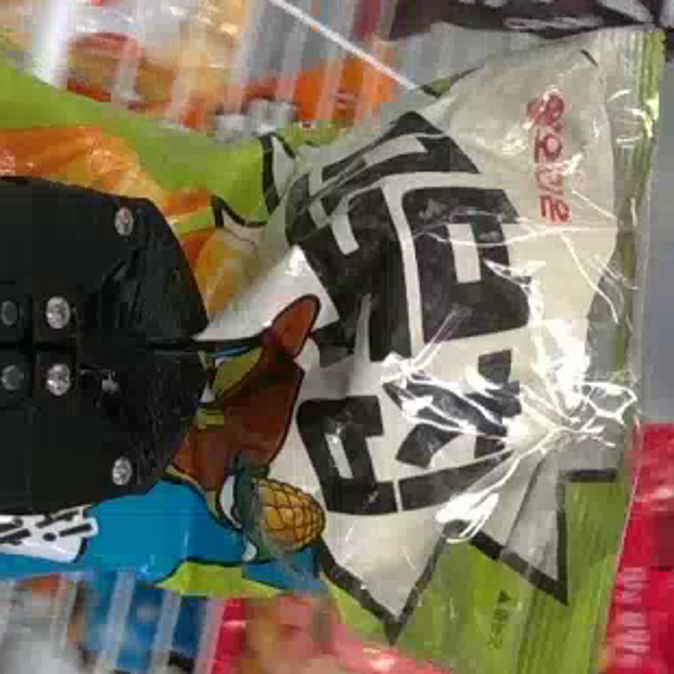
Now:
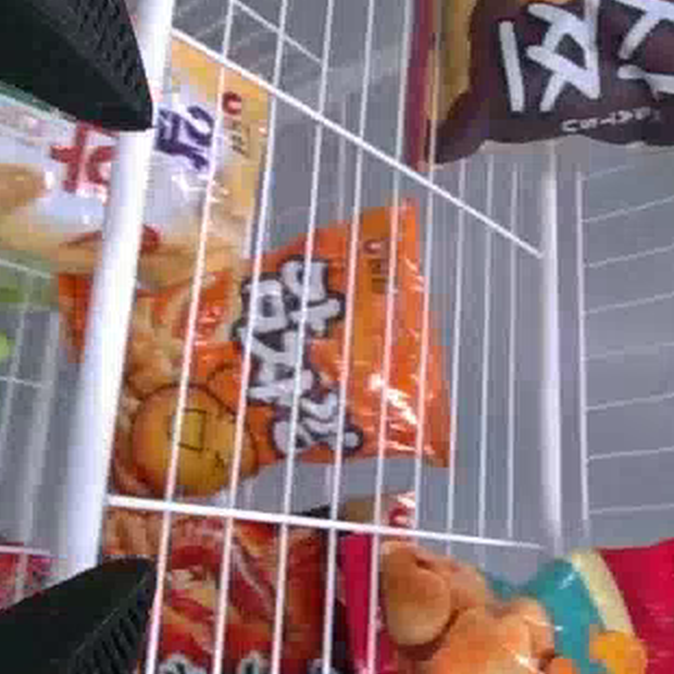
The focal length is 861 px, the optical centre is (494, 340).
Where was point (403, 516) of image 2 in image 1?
hidden
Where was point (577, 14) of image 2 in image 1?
out of view
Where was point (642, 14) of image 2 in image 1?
out of view
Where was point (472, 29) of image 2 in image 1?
out of view
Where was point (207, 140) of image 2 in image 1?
out of view
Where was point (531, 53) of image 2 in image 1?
out of view
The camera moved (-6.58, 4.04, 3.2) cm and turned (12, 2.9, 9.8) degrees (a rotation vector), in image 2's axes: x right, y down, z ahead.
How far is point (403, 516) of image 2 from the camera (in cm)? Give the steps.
Same point in image 1: hidden, so can't triangulate
Depth ≈ 49.0 cm
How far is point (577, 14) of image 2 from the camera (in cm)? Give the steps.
Same point in image 1: out of view, so can't triangulate
Depth ≈ 39.1 cm
